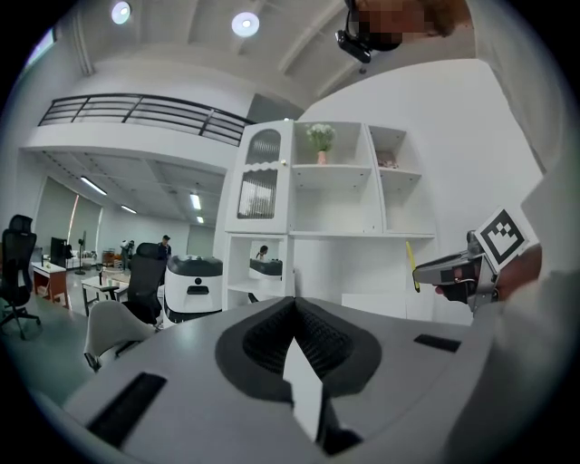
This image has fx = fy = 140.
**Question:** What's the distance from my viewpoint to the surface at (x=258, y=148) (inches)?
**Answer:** 25.5 inches

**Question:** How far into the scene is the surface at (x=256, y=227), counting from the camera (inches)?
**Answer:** 22.6 inches

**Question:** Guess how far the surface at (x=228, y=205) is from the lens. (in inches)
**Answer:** 24.2 inches

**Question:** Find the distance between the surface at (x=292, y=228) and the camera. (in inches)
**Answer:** 26.7 inches

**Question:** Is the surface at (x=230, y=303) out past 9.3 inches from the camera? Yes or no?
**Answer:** yes

